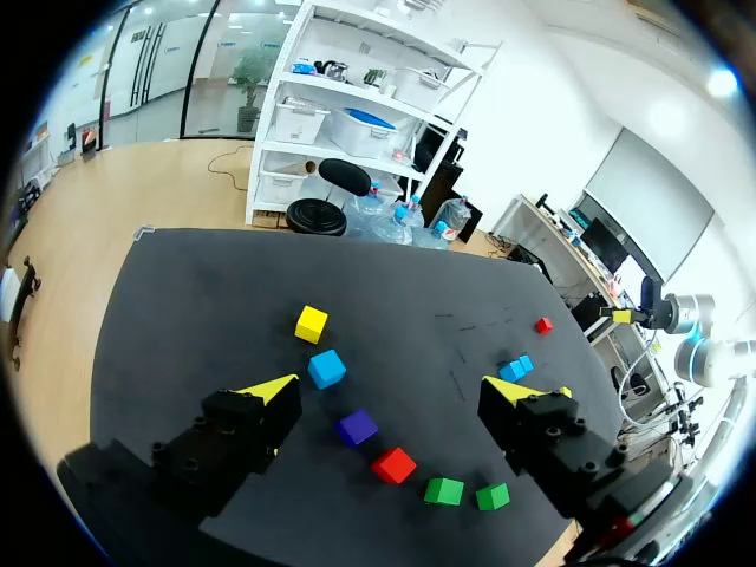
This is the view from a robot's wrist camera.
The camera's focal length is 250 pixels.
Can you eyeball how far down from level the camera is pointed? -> 41°
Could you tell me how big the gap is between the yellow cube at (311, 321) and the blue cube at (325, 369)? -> 2 cm
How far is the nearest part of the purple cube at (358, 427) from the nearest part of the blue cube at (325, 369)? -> 4 cm
